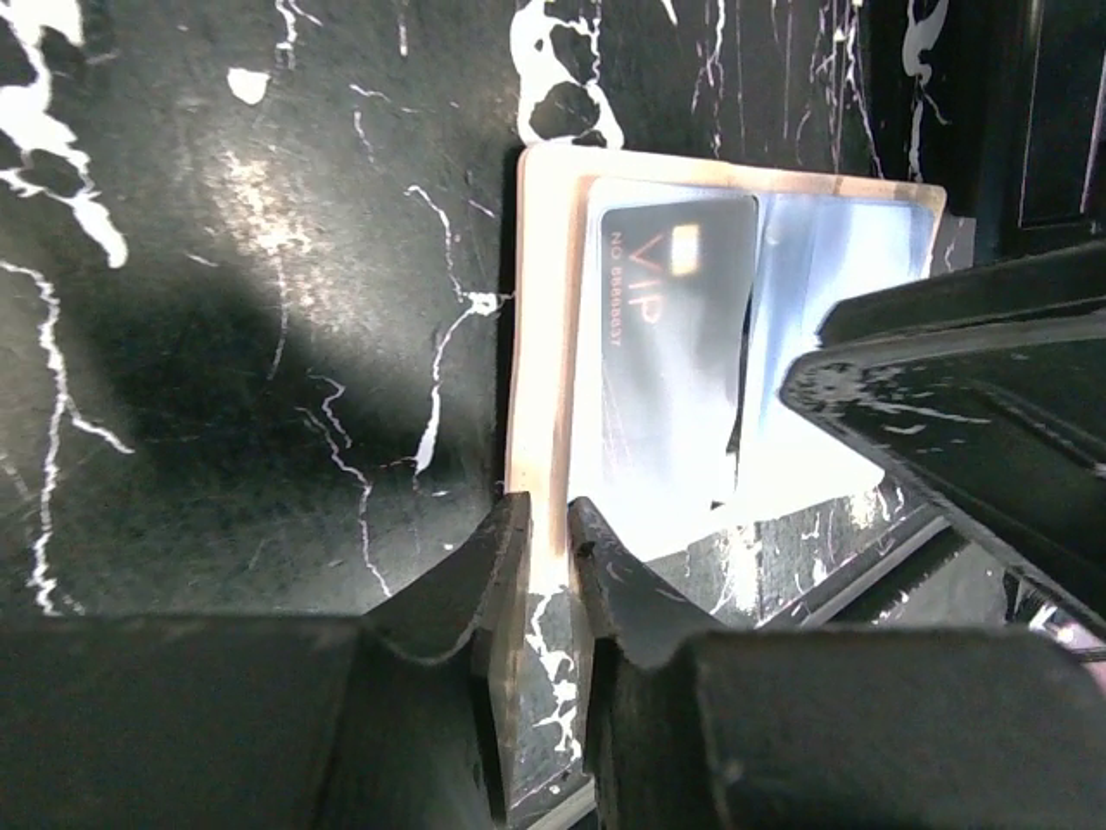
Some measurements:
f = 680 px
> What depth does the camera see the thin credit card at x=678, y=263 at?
0.16 m
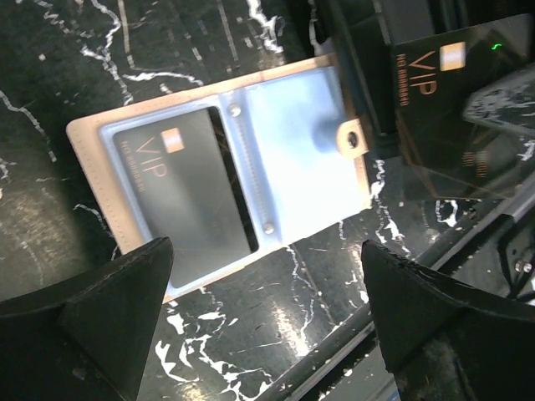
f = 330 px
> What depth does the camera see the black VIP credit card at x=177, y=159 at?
0.17 m
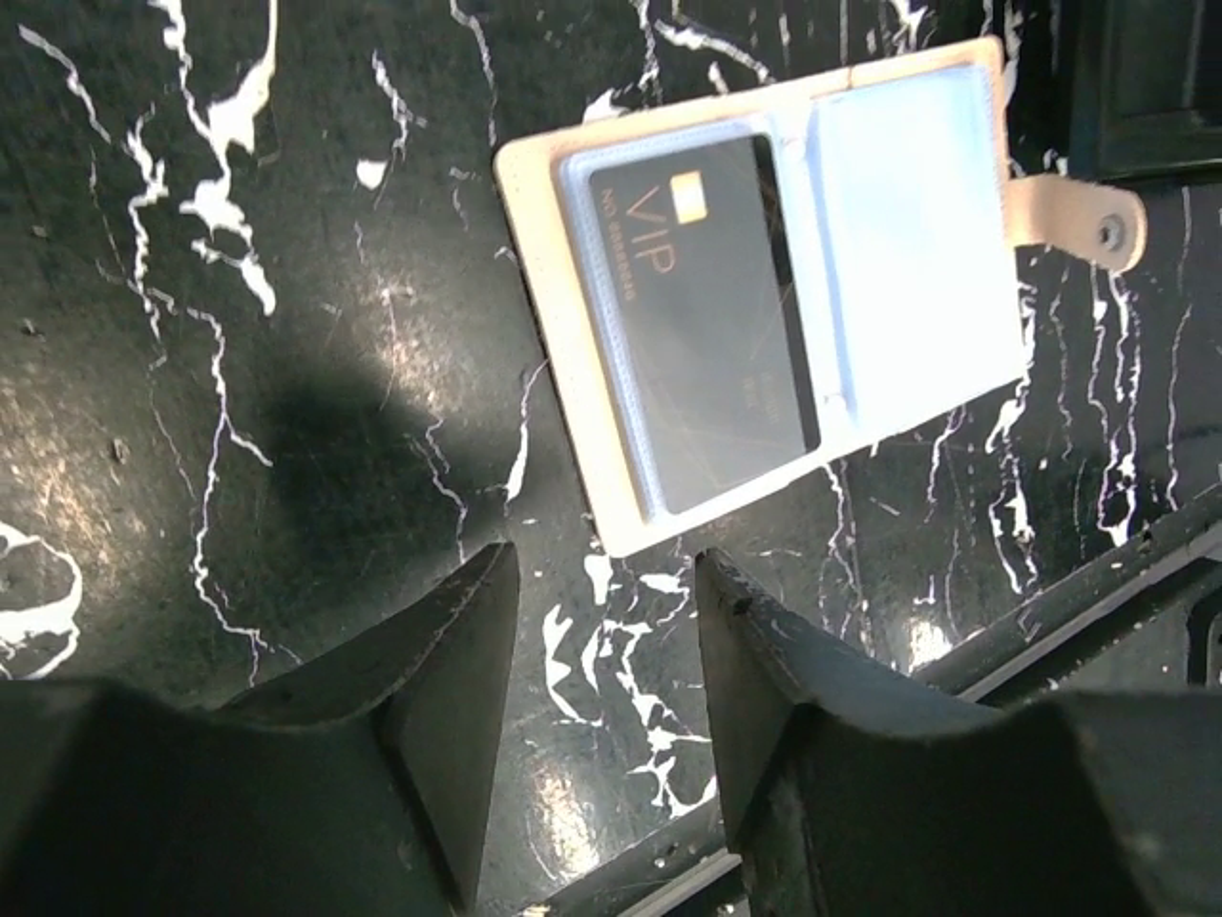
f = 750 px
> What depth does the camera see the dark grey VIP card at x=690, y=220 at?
0.18 m
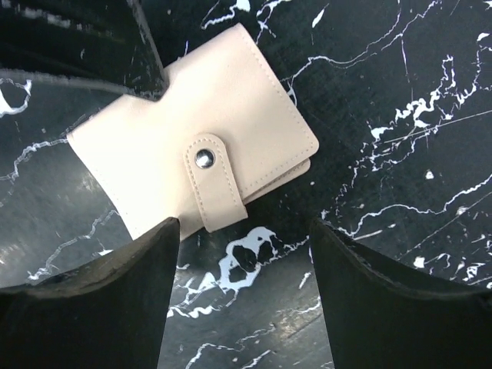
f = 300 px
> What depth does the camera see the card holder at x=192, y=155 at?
0.15 m
